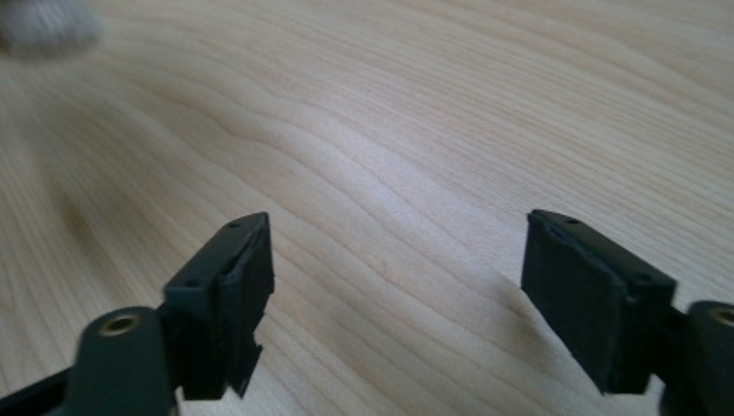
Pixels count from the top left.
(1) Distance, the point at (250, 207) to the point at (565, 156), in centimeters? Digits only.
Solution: 12.1
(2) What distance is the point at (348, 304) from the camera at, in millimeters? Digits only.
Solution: 124
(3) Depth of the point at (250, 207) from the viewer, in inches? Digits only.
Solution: 5.9
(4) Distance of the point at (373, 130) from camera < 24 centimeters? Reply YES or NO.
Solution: YES
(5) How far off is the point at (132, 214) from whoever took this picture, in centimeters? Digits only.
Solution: 15.8
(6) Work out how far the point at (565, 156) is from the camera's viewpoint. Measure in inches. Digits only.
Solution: 5.4
